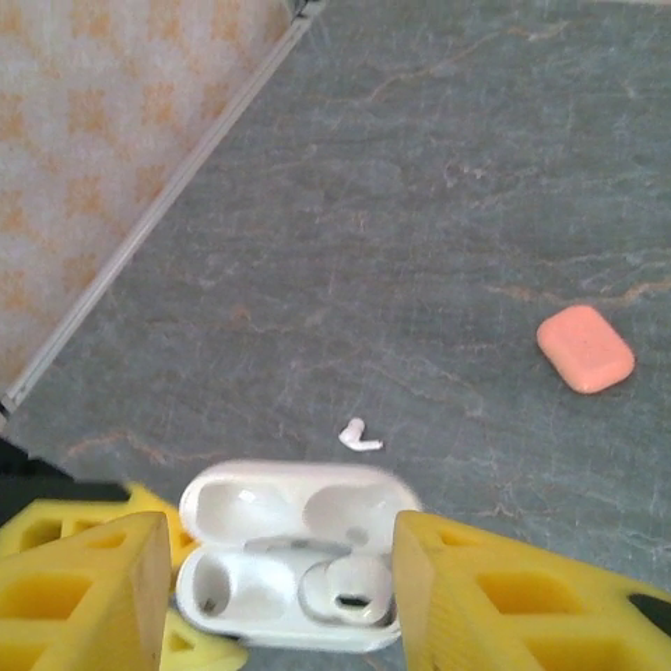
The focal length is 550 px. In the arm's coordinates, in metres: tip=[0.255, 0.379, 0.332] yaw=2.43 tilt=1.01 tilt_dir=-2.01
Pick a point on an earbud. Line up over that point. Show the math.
Earbud: at (347, 590)
Going straight down, the gripper lands at: (362, 564)
Offset right in the picture ≈ -0.004 m
Offset up in the picture ≈ -0.006 m
Picture right, in the arm's axes = (cos(yaw), sin(yaw)) = (cos(2.43), sin(2.43)) = (-0.757, 0.653)
Picture up, in the arm's axes = (-sin(yaw), cos(yaw)) = (-0.653, -0.757)
Move = offset right × picture right + offset up × picture up = -0.004 × (-0.757, 0.653) + (-0.006) × (-0.653, -0.757) = (0.007, 0.002) m
New position = tip + move = (0.255, 0.379) + (0.007, 0.002) = (0.262, 0.381) m
Distance to move = √(0.007² + 0.002²) = 0.007 m
Lined up before moving (within 0.02 m)? 0.007 < 0.02, so yes
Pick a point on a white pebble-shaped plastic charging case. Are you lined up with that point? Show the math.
White pebble-shaped plastic charging case: at (241, 506)
Going straight down, the gripper lands at: (362, 564)
Offset right in the picture ≈ -0.027 m
Offset up in the picture ≈ 0.013 m
Picture right, in the arm's axes = (cos(yaw), sin(yaw)) = (cos(2.43), sin(2.43)) = (-0.757, 0.653)
Picture up, in the arm's axes = (-sin(yaw), cos(yaw)) = (-0.653, -0.757)
Move = offset right × picture right + offset up × picture up = -0.027 × (-0.757, 0.653) + 0.013 × (-0.653, -0.757) = (0.012, -0.027) m
New position = tip + move = (0.255, 0.379) + (0.012, -0.027) = (0.267, 0.352) m
Distance to move = √(0.012² + (-0.027)²) = 0.030 m
Lined up (within 0.02 m)? 0.030 ≥ 0.02, so no
